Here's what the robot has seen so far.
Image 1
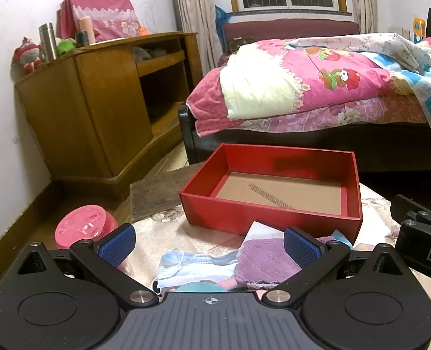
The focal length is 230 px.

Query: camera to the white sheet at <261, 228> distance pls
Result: about 31.0 cm
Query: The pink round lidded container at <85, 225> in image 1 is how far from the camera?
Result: about 22.5 cm
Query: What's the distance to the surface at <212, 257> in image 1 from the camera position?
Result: about 32.2 cm
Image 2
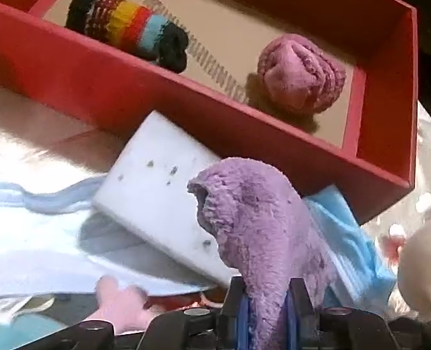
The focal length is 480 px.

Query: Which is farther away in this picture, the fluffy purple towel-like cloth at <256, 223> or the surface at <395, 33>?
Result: the surface at <395, 33>
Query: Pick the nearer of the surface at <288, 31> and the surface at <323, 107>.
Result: the surface at <323, 107>
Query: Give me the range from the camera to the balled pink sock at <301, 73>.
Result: about 30.2 cm
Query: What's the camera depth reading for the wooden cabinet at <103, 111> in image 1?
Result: about 75.5 cm
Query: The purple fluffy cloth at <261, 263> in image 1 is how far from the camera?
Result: about 24.6 cm
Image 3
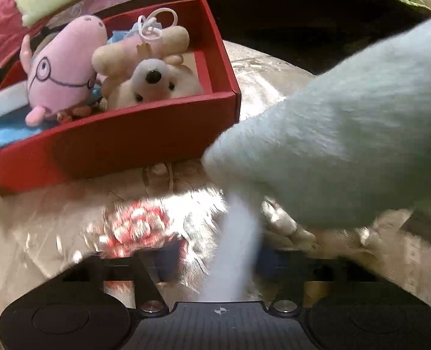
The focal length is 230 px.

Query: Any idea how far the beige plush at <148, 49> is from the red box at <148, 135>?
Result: about 7.0 cm
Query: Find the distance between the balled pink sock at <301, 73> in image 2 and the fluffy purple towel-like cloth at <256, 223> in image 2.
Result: about 18.6 cm
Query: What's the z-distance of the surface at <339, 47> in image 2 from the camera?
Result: about 39.5 cm
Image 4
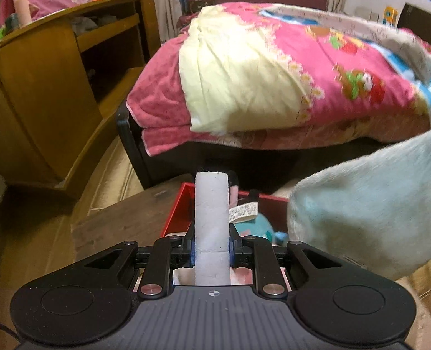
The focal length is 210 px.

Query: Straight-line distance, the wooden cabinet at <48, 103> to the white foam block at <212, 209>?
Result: about 64.3 cm
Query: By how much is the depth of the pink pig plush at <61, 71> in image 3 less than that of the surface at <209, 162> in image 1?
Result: 31.5 cm
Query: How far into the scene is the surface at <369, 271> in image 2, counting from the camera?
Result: about 26.0 cm
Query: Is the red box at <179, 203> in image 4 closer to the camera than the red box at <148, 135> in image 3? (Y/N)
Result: N
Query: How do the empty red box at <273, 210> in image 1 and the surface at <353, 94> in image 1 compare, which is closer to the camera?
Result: the empty red box at <273, 210> in image 1
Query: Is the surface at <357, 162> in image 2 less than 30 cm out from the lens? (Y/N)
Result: Y
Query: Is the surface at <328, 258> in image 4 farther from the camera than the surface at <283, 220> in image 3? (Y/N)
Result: N
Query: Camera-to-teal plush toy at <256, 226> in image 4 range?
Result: about 22.3 cm
